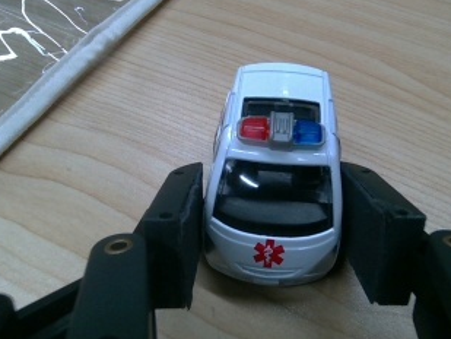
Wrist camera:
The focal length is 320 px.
How wide is the toy car near (272, 212), so I know how far to open the claw? Round it. Spell it out.
Answer: Three centimetres.
What is the real-world size of the toy car near (272, 212) at its longest? Round it. Spell it out.
Answer: Six centimetres.
